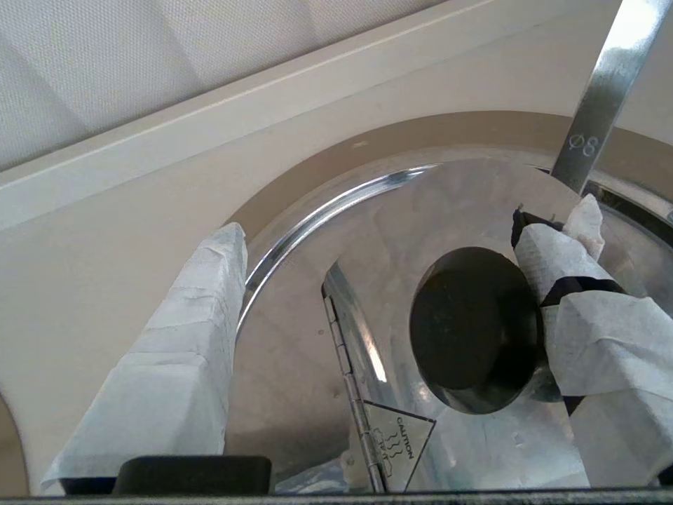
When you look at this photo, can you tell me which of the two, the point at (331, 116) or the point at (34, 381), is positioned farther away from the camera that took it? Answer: point at (331, 116)
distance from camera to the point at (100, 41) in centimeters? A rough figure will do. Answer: 24
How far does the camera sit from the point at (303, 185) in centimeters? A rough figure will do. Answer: 24
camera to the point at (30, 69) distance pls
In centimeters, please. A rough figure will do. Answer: 24
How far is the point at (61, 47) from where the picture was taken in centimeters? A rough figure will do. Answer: 24
